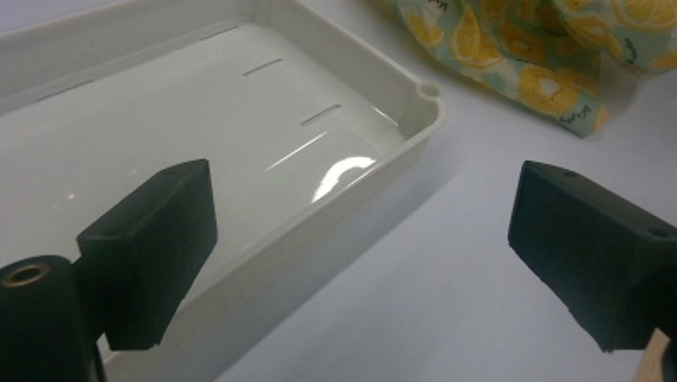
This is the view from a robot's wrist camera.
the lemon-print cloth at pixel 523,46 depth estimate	11.2 inches
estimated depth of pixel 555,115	10.5 inches
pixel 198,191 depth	3.5 inches
